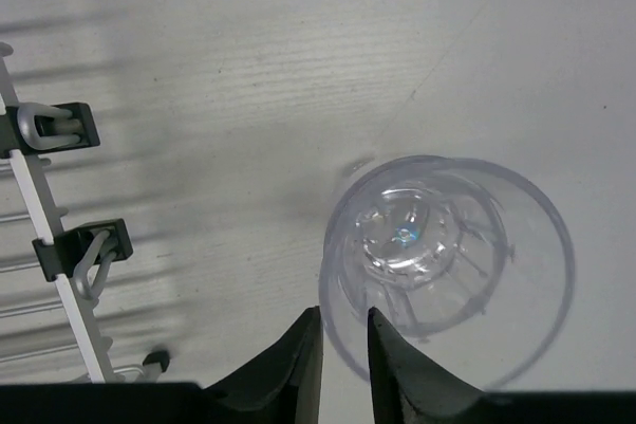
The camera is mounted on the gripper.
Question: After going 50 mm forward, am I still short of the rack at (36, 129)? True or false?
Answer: true

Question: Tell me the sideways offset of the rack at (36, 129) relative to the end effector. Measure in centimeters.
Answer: left 12.7 cm

